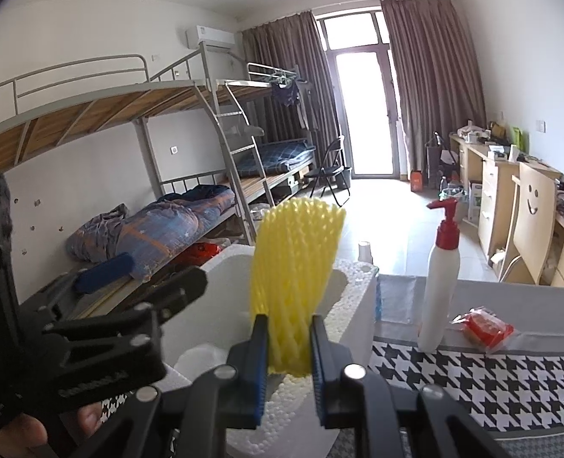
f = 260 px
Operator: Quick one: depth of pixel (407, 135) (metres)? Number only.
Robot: 3.04
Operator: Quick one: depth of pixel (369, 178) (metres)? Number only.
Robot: 3.70
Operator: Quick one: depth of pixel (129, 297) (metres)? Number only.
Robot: 1.26
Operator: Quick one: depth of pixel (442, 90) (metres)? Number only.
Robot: 2.56
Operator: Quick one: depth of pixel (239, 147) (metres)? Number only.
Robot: 2.05
